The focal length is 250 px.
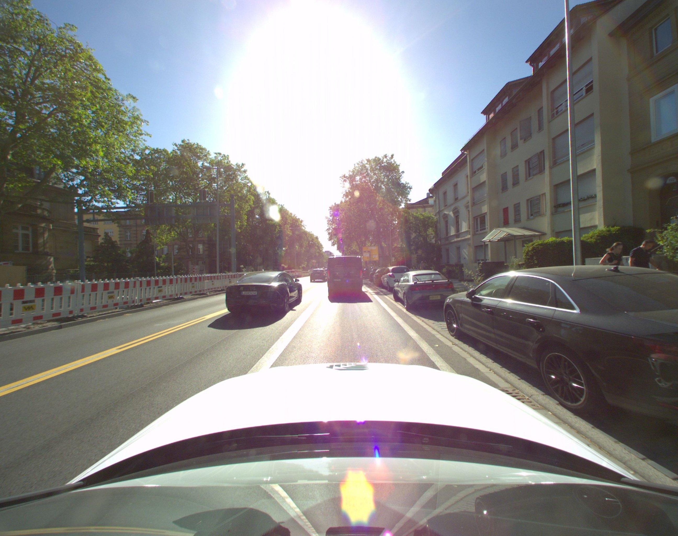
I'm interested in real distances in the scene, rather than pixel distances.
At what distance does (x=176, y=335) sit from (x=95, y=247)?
38278 mm

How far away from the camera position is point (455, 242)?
102 ft

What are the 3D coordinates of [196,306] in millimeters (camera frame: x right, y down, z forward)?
(-6133, 1624, 10535)

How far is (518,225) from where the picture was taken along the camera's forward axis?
63.9 ft

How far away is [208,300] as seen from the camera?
41.4 feet

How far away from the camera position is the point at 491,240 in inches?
810

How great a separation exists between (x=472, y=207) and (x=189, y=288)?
970 inches

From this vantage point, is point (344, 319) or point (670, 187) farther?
point (670, 187)

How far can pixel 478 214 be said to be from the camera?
78.5 ft

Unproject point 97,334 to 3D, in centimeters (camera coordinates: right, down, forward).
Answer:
(-584, 160, 603)

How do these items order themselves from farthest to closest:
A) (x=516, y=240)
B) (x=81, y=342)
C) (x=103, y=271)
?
1. (x=103, y=271)
2. (x=516, y=240)
3. (x=81, y=342)

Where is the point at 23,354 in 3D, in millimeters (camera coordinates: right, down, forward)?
(-5960, 1614, 4719)

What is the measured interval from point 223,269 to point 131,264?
2301 cm

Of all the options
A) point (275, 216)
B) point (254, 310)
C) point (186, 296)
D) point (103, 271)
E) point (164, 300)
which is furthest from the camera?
point (275, 216)

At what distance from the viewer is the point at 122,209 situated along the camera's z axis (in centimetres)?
2071

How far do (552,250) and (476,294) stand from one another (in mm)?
9847

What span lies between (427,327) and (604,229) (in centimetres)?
1209

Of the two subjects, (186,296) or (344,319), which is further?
(186,296)

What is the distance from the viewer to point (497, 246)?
2181 centimetres

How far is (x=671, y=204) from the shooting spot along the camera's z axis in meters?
11.5

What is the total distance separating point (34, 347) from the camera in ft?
16.8

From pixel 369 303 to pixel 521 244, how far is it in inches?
614

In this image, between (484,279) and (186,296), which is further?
(186,296)
